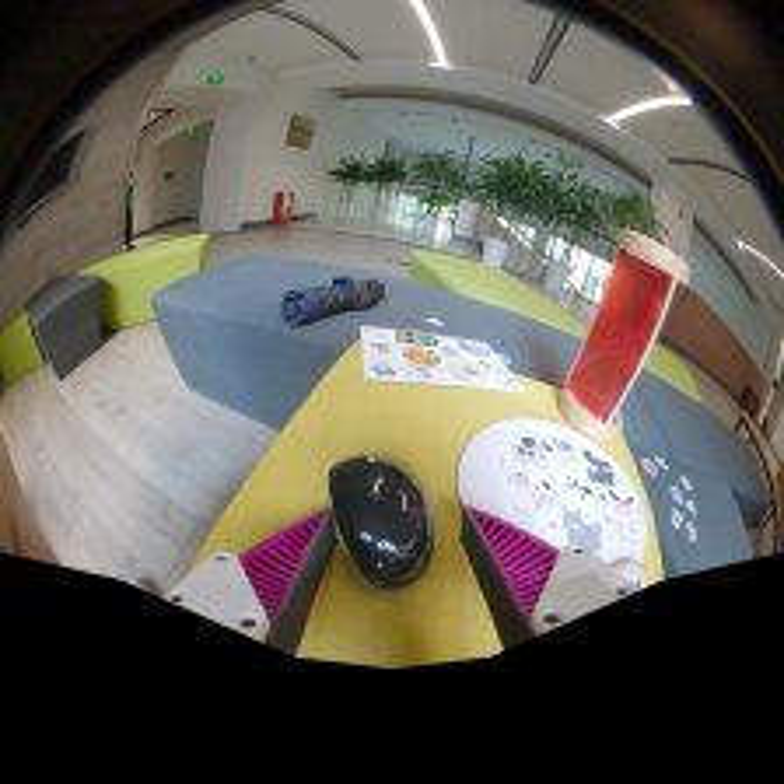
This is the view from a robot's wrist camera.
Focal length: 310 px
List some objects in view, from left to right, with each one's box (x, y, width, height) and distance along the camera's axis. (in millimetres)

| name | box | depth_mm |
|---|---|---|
| blue-gray bench | [154, 256, 616, 272] | 569 |
| red fire extinguisher box | [273, 192, 21, 32] | 4147 |
| green potted plant | [329, 158, 39, 62] | 5169 |
| white sticker sheet | [360, 326, 165, 66] | 390 |
| green potted plant | [364, 158, 42, 66] | 5074 |
| green potted plant | [406, 154, 56, 80] | 5007 |
| lime green bench | [410, 252, 290, 150] | 1077 |
| round white sticker sheet | [458, 420, 190, 144] | 255 |
| green potted plant | [472, 154, 60, 112] | 2927 |
| green potted plant | [536, 154, 59, 136] | 2916 |
| red hourglass | [560, 231, 130, 210] | 269 |

